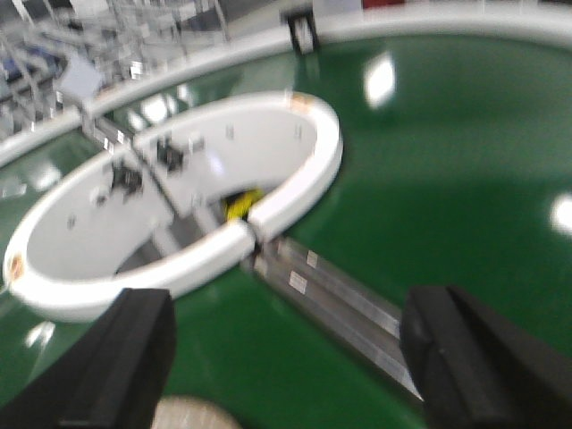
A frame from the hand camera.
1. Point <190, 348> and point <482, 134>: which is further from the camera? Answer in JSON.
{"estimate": "point <482, 134>"}
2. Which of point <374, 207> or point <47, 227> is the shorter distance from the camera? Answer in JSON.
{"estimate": "point <374, 207>"}
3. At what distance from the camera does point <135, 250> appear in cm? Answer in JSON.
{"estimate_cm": 103.8}
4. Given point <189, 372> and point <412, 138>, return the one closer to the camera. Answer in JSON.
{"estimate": "point <189, 372>"}
